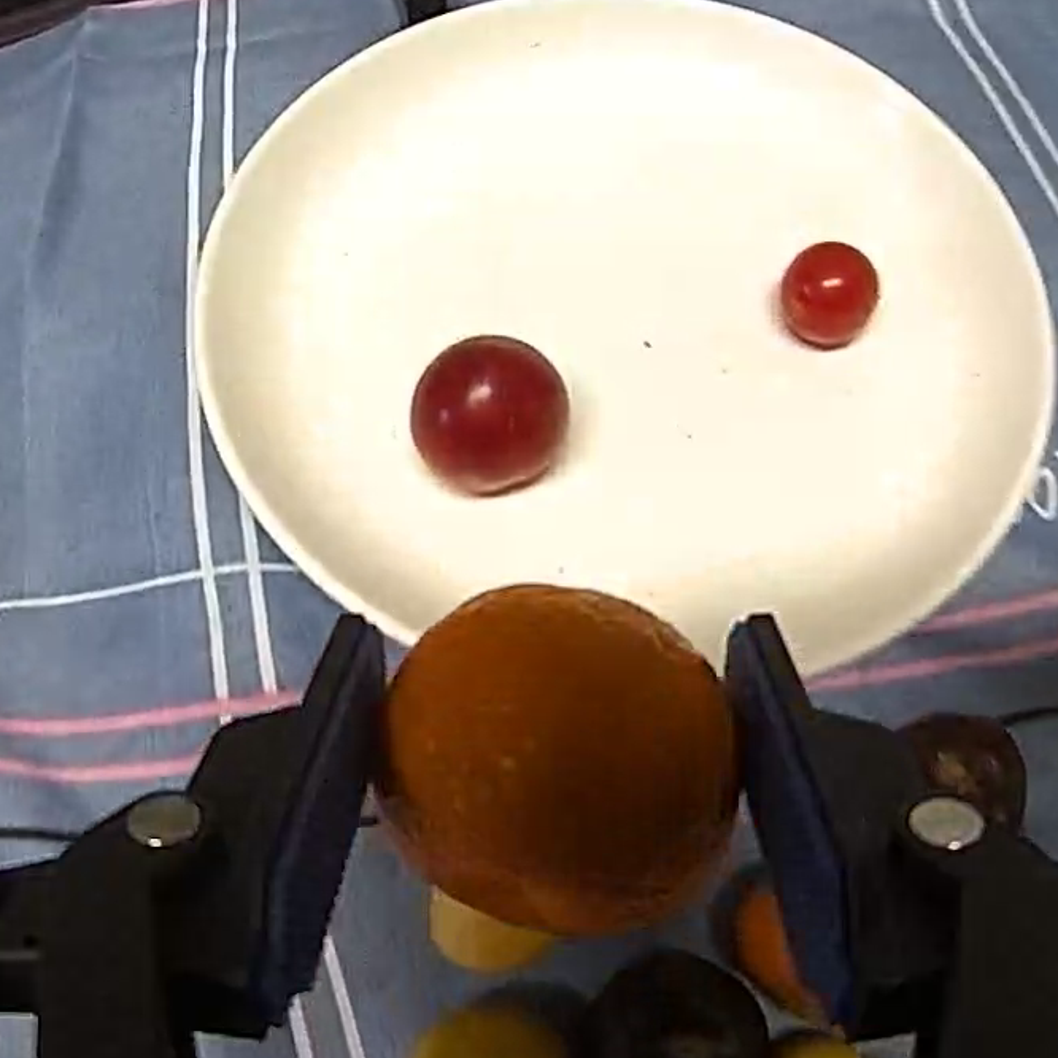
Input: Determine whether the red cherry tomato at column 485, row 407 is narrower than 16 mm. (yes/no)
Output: No.
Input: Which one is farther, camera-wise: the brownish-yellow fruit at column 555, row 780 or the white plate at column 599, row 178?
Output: white plate
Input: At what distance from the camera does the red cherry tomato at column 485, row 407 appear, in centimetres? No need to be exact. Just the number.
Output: 24
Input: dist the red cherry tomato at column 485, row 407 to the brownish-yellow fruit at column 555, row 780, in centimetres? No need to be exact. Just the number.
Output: 15
